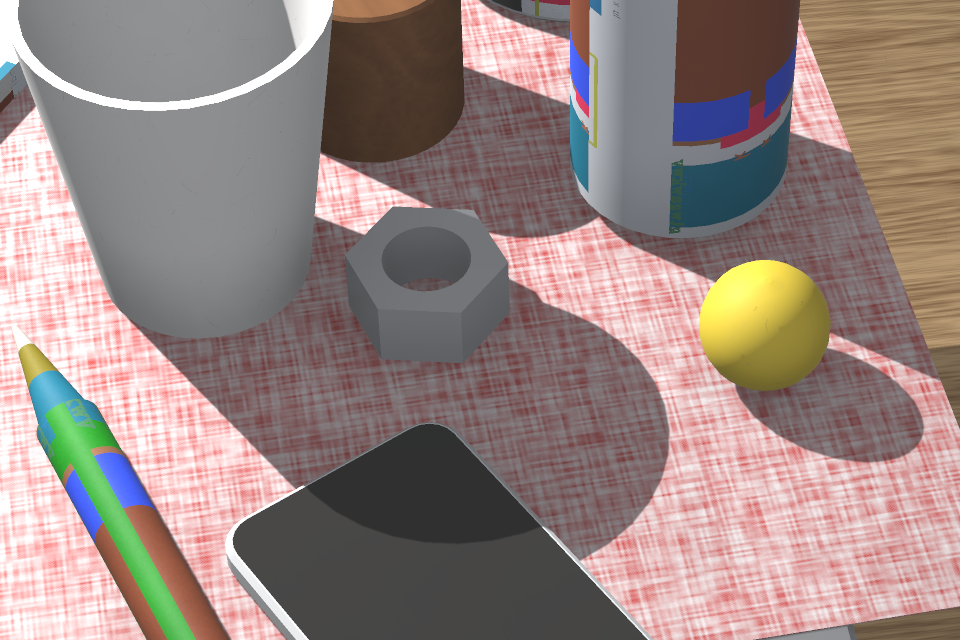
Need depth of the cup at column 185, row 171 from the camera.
Approximately 70.8cm
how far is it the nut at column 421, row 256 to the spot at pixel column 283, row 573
Approximately 11.3cm
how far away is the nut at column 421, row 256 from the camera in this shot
Approximately 77.4cm
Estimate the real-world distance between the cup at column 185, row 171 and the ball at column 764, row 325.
Approximately 15.4cm
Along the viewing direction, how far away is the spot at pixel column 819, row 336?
Approximately 73.2cm
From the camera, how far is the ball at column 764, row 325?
Approximately 72.5cm
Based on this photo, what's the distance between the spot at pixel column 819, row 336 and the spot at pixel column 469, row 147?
Approximately 13.6cm
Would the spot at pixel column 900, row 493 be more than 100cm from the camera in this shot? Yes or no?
No
